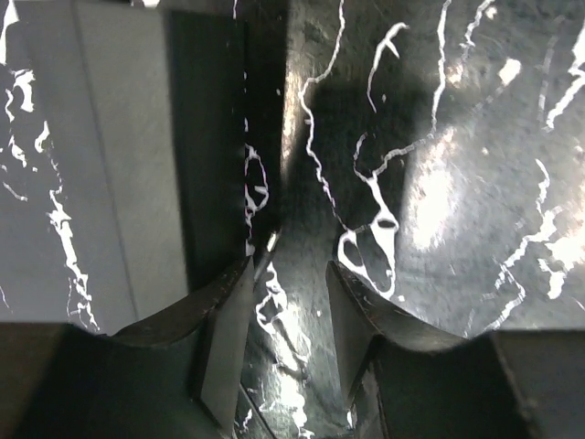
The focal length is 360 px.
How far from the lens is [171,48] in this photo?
0.09 metres

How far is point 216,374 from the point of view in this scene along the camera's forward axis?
7.9cm

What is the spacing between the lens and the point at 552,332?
0.04m

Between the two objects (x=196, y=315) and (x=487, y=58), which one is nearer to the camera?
(x=196, y=315)

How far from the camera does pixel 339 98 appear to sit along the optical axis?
0.412 ft

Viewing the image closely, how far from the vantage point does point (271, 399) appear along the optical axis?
0.21 meters

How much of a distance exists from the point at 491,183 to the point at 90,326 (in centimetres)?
22.5

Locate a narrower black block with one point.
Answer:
(119, 165)

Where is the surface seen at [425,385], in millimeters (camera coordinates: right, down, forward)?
(19, 23, 51)

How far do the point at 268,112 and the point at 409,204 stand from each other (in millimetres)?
65

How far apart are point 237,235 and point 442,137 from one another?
0.09 m

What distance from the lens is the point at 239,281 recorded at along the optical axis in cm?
11.6

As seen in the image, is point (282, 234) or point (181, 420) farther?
point (282, 234)

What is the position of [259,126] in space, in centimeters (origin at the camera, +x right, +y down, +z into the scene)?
(-1.3, -3.7, 13.6)

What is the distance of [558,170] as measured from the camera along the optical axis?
12.1cm

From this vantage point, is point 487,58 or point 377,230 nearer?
point 487,58

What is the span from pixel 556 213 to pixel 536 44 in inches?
2.33

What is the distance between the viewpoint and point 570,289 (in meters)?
0.14
